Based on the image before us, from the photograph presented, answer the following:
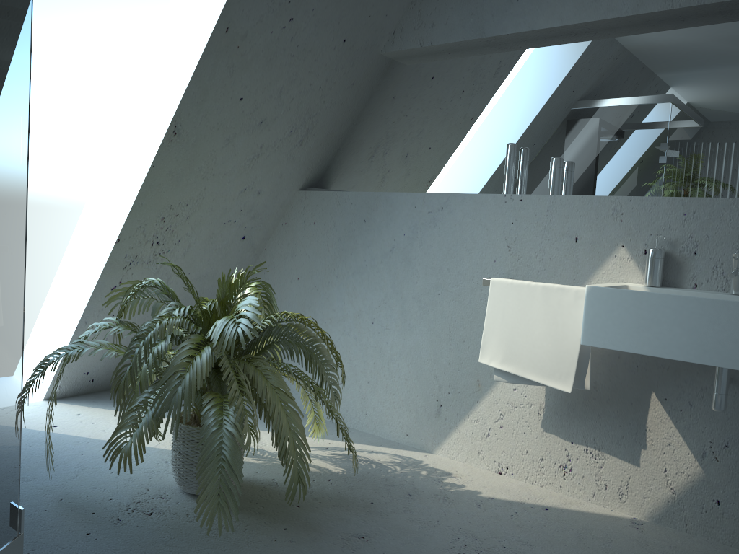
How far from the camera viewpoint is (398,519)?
7.58 feet

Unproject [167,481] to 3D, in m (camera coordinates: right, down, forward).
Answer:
(-0.79, 0.80, 2.51)

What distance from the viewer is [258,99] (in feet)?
9.56

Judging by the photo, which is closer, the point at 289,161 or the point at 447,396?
the point at 447,396

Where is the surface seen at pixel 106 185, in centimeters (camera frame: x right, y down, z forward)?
(-124, -43, 303)

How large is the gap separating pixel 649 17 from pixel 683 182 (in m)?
0.64

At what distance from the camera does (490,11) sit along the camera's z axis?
9.20 ft

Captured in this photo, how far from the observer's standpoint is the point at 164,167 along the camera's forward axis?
2.85m

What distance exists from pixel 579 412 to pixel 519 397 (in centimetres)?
26

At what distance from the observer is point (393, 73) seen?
328 cm

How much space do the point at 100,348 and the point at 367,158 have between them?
5.75 ft

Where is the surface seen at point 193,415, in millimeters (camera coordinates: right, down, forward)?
(-690, 545, 2513)

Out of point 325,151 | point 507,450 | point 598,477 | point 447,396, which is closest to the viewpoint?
point 598,477

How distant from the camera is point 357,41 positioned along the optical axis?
3.04m

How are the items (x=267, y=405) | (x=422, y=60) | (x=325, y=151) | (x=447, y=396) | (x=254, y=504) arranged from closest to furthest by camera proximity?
(x=267, y=405) → (x=254, y=504) → (x=447, y=396) → (x=422, y=60) → (x=325, y=151)

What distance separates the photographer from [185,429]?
2344 mm

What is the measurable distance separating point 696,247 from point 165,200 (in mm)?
2258

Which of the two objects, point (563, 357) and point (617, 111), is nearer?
point (563, 357)

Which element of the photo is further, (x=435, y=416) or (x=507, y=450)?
(x=435, y=416)

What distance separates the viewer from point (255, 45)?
269 centimetres

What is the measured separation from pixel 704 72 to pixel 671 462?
146 cm

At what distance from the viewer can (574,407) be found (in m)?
2.60

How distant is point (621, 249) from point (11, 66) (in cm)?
212
